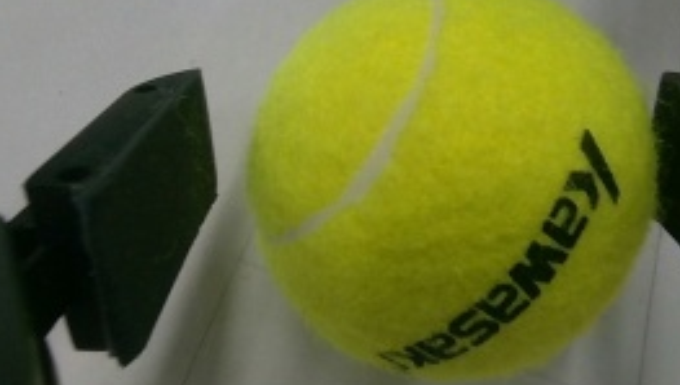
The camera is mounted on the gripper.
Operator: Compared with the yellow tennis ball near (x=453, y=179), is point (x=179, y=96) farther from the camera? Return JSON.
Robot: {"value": true}
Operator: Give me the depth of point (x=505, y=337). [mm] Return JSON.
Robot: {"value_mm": 73}
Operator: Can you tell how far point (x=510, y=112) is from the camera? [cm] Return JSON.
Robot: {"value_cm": 6.4}
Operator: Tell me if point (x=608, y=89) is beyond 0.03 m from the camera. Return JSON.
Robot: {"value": true}
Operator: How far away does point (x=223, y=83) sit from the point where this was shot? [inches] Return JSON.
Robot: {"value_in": 5.2}
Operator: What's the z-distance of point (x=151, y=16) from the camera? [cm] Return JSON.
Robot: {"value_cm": 13.6}
